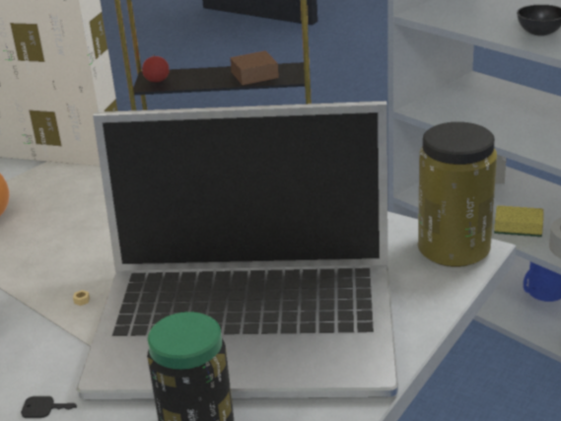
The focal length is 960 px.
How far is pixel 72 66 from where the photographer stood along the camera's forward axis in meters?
1.238

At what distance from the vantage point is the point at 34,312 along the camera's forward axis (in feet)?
3.379

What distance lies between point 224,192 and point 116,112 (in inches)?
5.52

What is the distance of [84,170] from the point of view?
1.302 m

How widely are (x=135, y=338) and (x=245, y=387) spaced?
140 millimetres

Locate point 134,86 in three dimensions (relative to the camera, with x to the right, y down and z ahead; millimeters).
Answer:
(-431, -367, 2820)

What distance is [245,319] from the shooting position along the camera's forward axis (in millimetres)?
971

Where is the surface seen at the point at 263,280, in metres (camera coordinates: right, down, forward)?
(-0.018, 0.075, 1.029)

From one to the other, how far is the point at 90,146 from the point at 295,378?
54.5 centimetres

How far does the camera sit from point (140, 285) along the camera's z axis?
1035 millimetres

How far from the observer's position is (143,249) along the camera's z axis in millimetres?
1050

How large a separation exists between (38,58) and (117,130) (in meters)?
0.315

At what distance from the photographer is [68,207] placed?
1217 mm

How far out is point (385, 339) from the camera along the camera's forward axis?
36.74 inches

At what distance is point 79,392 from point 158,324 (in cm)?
13.6

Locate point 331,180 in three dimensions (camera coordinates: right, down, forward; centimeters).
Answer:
(5.4, -3.1, 100.4)

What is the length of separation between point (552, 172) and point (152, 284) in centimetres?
114.3

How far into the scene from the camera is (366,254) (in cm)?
103.8
